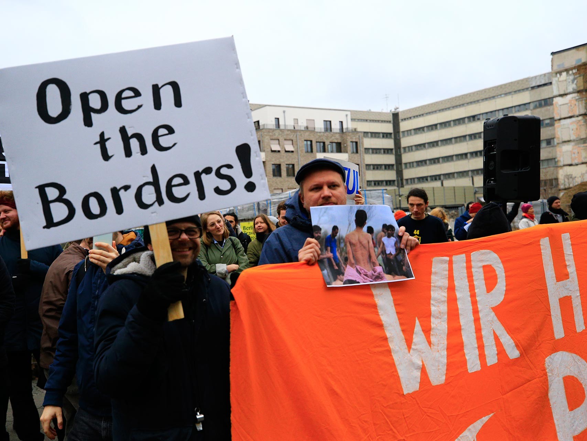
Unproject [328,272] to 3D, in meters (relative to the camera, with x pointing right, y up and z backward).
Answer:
(0.18, -0.25, -2.62)

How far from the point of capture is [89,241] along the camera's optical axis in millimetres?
3857

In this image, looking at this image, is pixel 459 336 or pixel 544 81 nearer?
pixel 459 336

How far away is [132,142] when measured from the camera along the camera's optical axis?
2.00 m

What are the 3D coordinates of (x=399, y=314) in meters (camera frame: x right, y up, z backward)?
(0.56, -0.49, -2.77)

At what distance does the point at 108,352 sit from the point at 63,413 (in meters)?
2.24

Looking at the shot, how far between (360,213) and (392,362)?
77cm

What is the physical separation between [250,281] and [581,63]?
152 feet

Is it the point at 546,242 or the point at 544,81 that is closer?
the point at 546,242

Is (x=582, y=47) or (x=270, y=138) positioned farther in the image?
(x=270, y=138)

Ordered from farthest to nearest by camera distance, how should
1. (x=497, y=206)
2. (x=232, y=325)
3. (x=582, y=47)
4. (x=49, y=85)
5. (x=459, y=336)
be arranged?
(x=582, y=47) > (x=497, y=206) > (x=459, y=336) > (x=232, y=325) > (x=49, y=85)

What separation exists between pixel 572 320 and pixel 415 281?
4.00 ft

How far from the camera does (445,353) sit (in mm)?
2845

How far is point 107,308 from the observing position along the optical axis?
2092 mm

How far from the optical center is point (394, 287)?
2.78 metres

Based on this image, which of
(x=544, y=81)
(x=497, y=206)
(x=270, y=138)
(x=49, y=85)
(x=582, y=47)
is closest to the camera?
(x=49, y=85)

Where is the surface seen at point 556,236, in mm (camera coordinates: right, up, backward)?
(1693, -103, -3433)

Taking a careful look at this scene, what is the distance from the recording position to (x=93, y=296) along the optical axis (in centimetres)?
276

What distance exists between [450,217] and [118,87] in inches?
1539

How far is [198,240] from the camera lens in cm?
225

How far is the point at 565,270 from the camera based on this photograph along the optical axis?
11.2 feet

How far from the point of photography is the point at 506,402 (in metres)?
2.91

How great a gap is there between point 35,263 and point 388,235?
324 cm
